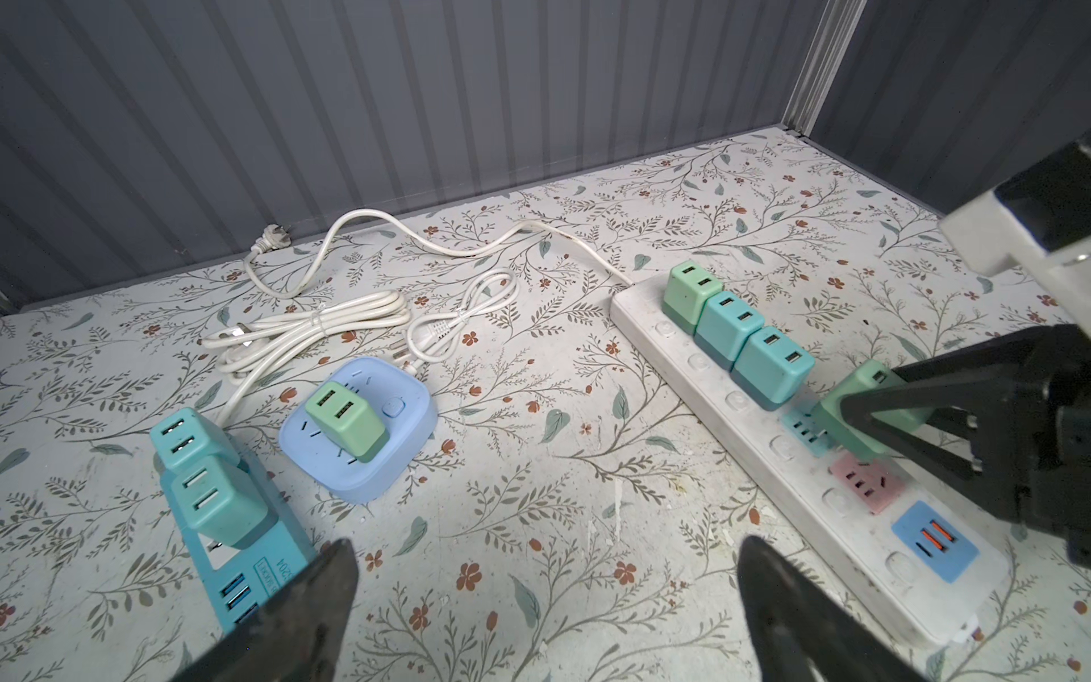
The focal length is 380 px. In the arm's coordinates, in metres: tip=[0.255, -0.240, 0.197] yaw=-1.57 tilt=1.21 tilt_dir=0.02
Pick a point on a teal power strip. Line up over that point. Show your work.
Teal power strip: pixel (237, 566)
Spot straight below the gripper: (553, 654)
Offset right in the picture ≈ -0.197 m
Offset up in the picture ≈ 0.039 m
Picture right, in the arm's axes = (cos(yaw), sin(yaw)) = (cos(-1.57), sin(-1.57)) = (0.001, -1.000)
Picture up, in the arm's axes = (-sin(yaw), cos(yaw)) = (1.000, 0.001)
Move = offset right × picture right + offset up × picture up = -0.197 × (0.001, -1.000) + 0.039 × (1.000, 0.001) = (0.039, 0.197) m
Goal = tip + move = (0.255, -0.240) + (0.039, 0.197) = (0.294, -0.043) m
Length of the move = √(0.039² + 0.197²) = 0.201 m
Lined up already (within 0.02 m)? 0.201 ≥ 0.02, so no
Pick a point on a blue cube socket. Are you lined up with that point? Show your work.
Blue cube socket: pixel (396, 441)
Spot straight below the gripper: (553, 654)
Offset right in the picture ≈ -0.116 m
Offset up in the picture ≈ 0.118 m
Picture right, in the arm's axes = (cos(yaw), sin(yaw)) = (cos(-1.57), sin(-1.57)) = (0.001, -1.000)
Picture up, in the arm's axes = (-sin(yaw), cos(yaw)) = (1.000, 0.001)
Move = offset right × picture right + offset up × picture up = -0.116 × (0.001, -1.000) + 0.118 × (1.000, 0.001) = (0.118, 0.116) m
Goal = tip + move = (0.255, -0.240) + (0.118, 0.116) = (0.373, -0.124) m
Length of the move = √(0.118² + 0.116²) = 0.165 m
Lined up (within 0.02 m)? 0.165 ≥ 0.02, so no
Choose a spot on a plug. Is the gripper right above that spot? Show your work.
Plug: pixel (839, 406)
Spot straight below the gripper: (553, 654)
Offset right in the picture ≈ 0.183 m
Offset up in the picture ≈ 0.107 m
Picture right, in the arm's axes = (cos(yaw), sin(yaw)) = (cos(-1.57), sin(-1.57)) = (0.001, -1.000)
Picture up, in the arm's axes = (-sin(yaw), cos(yaw)) = (1.000, 0.001)
Move = offset right × picture right + offset up × picture up = 0.183 × (0.001, -1.000) + 0.107 × (1.000, 0.001) = (0.107, -0.183) m
Goal = tip + move = (0.255, -0.240) + (0.107, -0.183) = (0.362, -0.423) m
Length of the move = √(0.107² + (-0.183)²) = 0.212 m
Lined up (within 0.02 m)? 0.212 ≥ 0.02, so no
